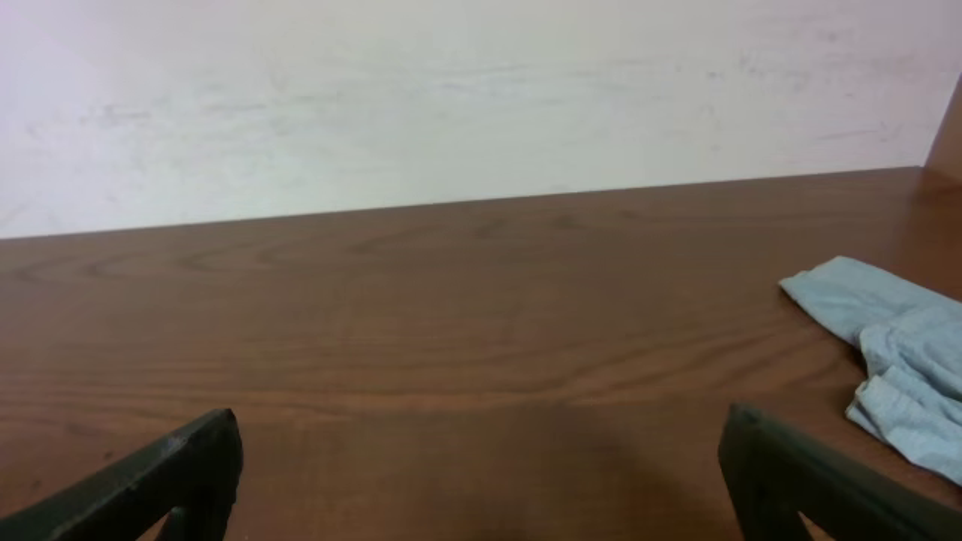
- How far off is the cloth at <893, 317> from the hand's fingertips (centimeters)?
- 39.6 cm
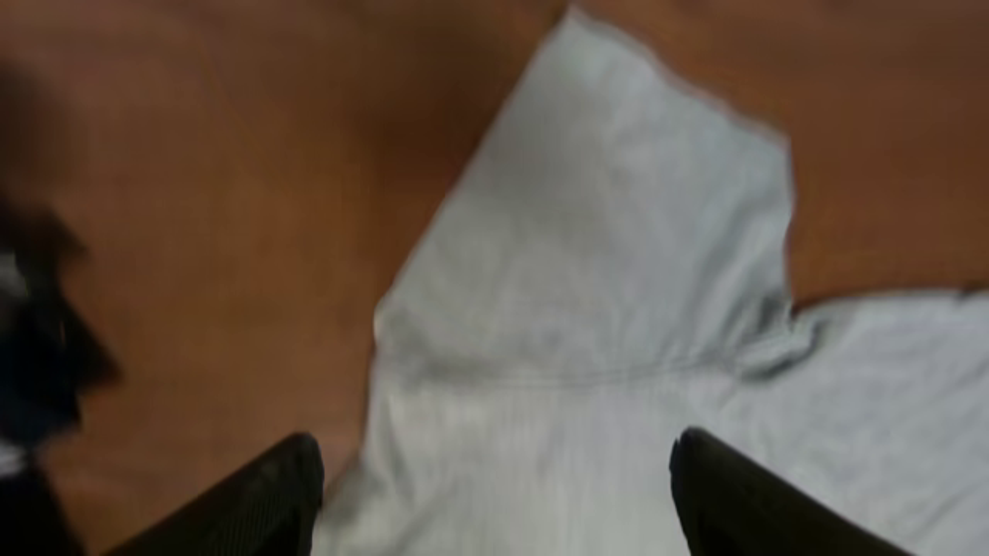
- How far off is the cloth at <584, 326> from the hand's fingertips (centimeters)?
- 17.7 cm
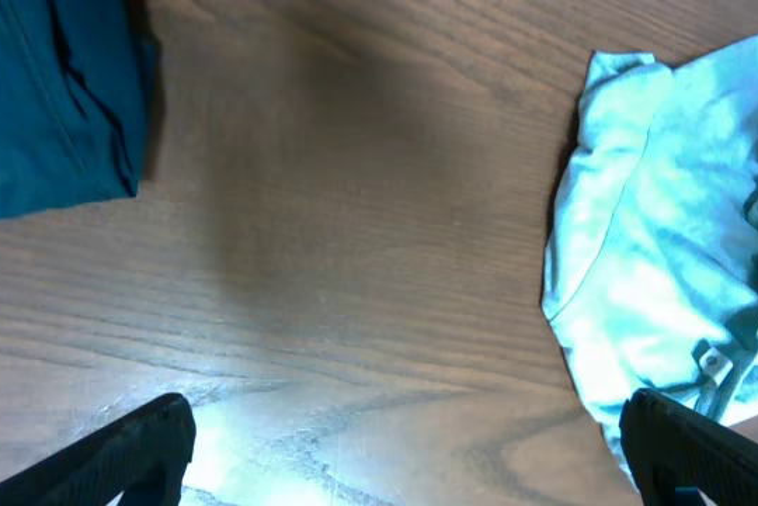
- How far off is the cloth at <703, 229> from the hand's fingertips (centimeters)?
- 32.9 cm
